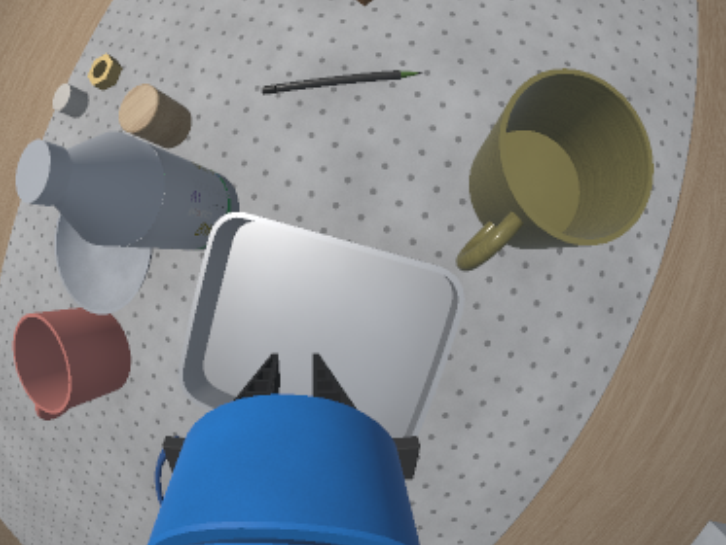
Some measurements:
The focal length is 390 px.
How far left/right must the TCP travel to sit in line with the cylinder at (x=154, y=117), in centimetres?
11.0 cm to the left or so.
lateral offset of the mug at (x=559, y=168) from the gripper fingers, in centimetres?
Maybe 18.5 cm to the right.
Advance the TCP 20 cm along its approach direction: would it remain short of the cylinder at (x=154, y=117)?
No.
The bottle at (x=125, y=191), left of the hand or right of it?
Left, no doubt.
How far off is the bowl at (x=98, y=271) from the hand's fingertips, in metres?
0.243 m from the fingertips.
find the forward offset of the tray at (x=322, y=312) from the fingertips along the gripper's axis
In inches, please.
Around 3.6 in to go.
